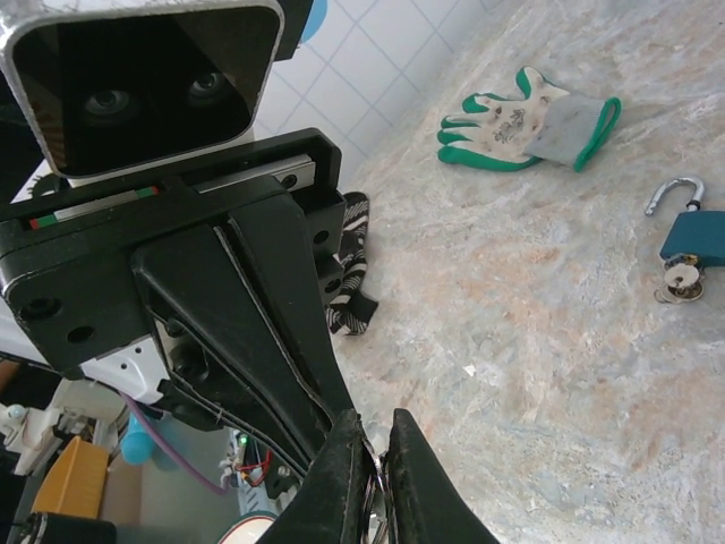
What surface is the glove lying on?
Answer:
It is lying on a mottled, stone-like surface in pale beige and grey.
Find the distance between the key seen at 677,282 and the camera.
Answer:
28.1 centimetres
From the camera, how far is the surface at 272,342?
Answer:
10.6 centimetres
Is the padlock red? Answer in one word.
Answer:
Blue
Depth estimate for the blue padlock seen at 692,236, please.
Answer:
28.5 centimetres
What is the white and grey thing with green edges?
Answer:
It is a work glove.
